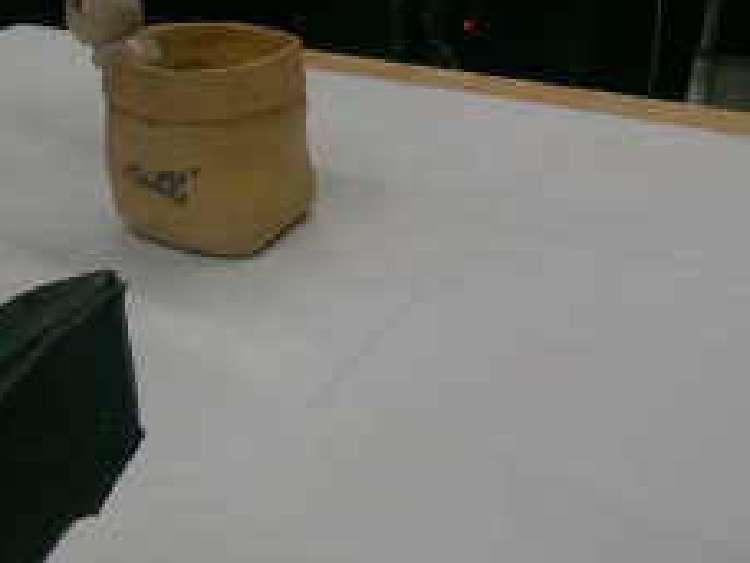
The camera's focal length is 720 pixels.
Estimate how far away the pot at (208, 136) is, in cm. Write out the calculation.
Actual span ≈ 8.0 cm
Opposite edges: (105, 131), (305, 77)
Apparent span = √((305 - 105)² + (131 - 77)²) = 207 px
Distance from the camera = focal length · actual span / apparent span = 720 · 8.0 / 207 = 27.8 cm
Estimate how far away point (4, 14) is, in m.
1.268
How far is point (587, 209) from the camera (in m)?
0.319
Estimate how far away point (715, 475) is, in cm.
18.9
